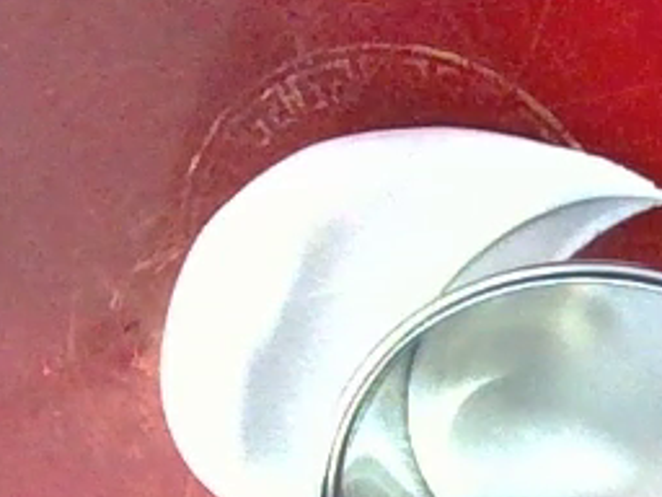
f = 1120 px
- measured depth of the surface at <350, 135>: 16.7 cm
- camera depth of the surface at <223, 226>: 17.2 cm
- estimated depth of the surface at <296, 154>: 17.3 cm
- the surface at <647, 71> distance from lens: 15.1 cm
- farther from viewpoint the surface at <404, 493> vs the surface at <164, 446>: The surface at <164, 446>
